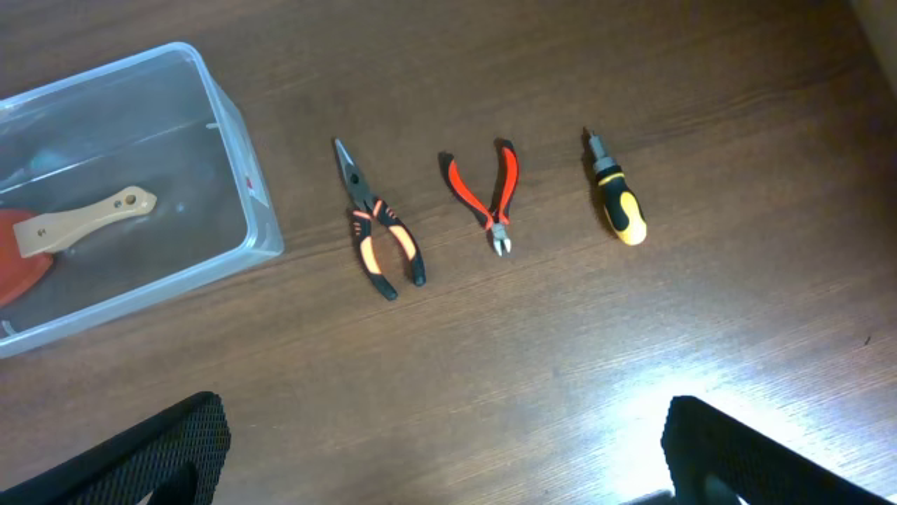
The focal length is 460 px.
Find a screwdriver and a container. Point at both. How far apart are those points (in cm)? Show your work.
Screwdriver: pixel (621, 204), depth ≈ 42.5 cm
Container: pixel (135, 124), depth ≈ 44.8 cm
Gap in the image plane ≈ 48.0 cm
Depth gap = 44.8 − 42.5 = 2.3 cm
Straight-line distance = √(gap in the image plane² + depth gap²) = √(48.0² + 2.3²) = 48.1 cm
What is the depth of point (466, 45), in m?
0.475
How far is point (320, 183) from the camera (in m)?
0.455
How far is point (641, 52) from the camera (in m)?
0.473
